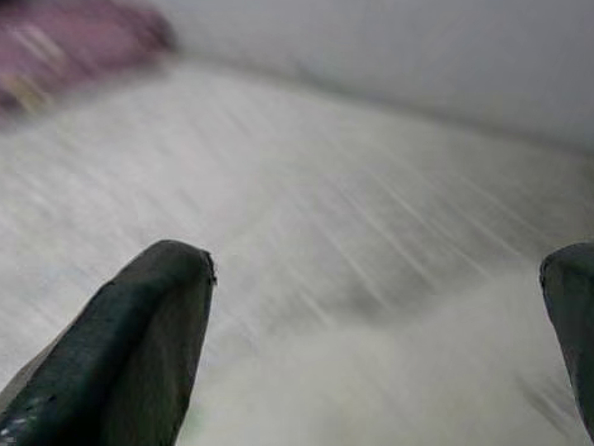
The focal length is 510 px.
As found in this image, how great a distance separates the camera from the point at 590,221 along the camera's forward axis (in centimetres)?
91.9

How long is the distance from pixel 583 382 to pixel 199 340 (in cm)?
6.9

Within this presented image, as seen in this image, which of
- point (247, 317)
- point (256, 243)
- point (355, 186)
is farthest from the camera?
point (355, 186)

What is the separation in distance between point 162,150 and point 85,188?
0.184 meters

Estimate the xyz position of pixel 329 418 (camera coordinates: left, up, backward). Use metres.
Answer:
(-0.022, -0.128, -0.335)

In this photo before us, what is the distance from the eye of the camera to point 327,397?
0.351 meters

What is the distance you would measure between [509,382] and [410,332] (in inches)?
3.26

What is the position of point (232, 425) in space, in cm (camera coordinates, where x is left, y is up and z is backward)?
(4.2, -13.2, -34.2)

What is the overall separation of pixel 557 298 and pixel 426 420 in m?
0.267

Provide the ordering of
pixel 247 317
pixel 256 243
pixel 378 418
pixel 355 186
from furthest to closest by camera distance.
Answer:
pixel 355 186 → pixel 256 243 → pixel 247 317 → pixel 378 418

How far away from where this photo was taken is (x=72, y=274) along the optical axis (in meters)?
0.690

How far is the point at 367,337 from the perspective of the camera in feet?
1.335

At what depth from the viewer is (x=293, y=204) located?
2.893 feet

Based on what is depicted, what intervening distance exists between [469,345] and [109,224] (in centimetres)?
57.8

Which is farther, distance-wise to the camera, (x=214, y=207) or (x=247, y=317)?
(x=214, y=207)

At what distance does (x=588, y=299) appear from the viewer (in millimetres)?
82

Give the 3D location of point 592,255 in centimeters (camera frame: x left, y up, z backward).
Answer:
(-5.3, -0.6, -8.8)

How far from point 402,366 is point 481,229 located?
1.821 feet

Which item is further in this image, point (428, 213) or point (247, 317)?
point (428, 213)

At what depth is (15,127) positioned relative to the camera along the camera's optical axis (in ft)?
3.424

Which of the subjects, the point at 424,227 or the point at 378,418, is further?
the point at 424,227

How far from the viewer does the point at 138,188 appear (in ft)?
2.907

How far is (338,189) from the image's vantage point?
0.943m
